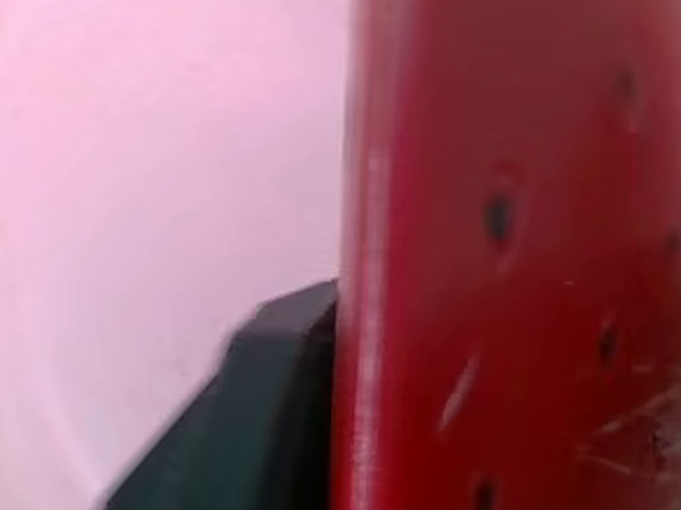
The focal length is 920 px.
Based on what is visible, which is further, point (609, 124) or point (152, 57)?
point (152, 57)

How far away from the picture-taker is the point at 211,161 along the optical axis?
0.445ft

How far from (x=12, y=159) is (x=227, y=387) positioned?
8.5 cm

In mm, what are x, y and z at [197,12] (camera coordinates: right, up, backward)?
(-21, 36, -142)

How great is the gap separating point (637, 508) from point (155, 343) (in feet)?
0.24

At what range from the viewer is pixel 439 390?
0.212ft

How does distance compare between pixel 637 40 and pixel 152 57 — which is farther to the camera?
pixel 152 57

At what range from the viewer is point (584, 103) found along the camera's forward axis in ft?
0.24

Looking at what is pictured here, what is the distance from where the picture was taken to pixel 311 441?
0.07m

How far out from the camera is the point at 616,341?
7.7 cm

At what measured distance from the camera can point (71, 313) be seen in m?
0.14

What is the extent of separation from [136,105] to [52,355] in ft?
0.12

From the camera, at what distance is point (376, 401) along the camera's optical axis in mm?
64

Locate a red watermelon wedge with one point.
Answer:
[528, 33]

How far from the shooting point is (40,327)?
0.446ft

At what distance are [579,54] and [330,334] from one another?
0.03 metres

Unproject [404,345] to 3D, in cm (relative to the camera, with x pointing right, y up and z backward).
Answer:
(0.4, -0.6, -6.3)
